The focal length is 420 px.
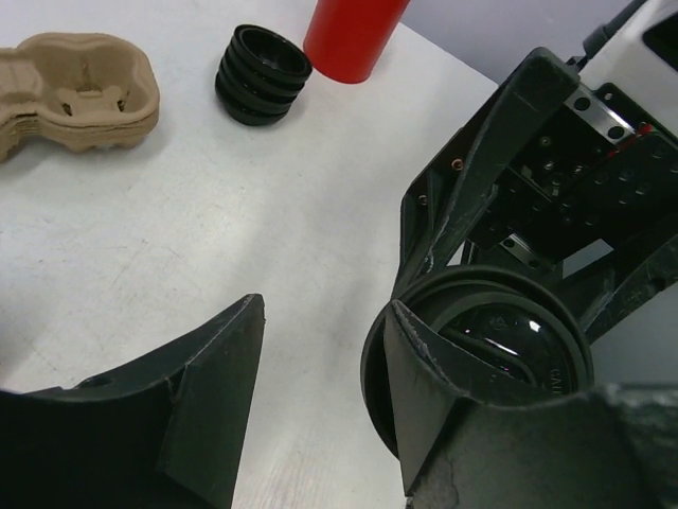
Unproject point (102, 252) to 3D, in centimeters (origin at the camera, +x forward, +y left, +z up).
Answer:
(36.4, 20.7, 0.6)

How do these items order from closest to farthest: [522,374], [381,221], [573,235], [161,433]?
[161,433], [522,374], [573,235], [381,221]

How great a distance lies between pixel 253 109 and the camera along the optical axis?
1.502 feet

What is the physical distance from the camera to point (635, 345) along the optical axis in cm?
56.6

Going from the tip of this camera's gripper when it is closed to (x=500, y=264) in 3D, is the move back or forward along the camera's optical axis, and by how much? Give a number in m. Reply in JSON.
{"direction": "forward", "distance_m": 0.087}

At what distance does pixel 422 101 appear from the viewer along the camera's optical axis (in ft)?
2.056

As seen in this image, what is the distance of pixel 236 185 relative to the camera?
1.459ft

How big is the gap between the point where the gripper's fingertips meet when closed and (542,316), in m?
0.080

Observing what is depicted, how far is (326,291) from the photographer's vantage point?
1.408 ft

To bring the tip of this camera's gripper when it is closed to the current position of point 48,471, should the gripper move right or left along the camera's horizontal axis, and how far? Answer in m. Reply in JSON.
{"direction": "left", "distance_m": 0.028}

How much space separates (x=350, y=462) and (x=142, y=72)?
400mm

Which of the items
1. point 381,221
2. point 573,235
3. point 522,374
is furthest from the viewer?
point 381,221

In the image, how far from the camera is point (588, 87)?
0.187m

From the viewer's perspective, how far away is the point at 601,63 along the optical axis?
0.179m

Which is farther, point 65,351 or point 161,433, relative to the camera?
point 65,351

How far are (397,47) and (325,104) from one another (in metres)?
0.212

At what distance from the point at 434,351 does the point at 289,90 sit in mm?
411

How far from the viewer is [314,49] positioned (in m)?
0.558

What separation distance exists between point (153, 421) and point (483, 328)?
12.1 cm

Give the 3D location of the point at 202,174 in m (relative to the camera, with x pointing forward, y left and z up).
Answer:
(0.435, 0.140, 0.089)

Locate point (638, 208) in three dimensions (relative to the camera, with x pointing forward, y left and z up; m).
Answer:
(0.197, -0.144, 0.024)

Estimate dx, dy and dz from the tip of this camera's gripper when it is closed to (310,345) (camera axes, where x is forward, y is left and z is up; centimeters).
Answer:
(24.9, 2.0, -6.5)

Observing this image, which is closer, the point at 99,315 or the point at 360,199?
the point at 99,315

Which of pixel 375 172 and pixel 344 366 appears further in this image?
pixel 375 172

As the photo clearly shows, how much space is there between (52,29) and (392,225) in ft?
1.412

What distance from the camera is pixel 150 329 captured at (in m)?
0.352

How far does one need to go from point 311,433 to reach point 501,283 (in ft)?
0.862
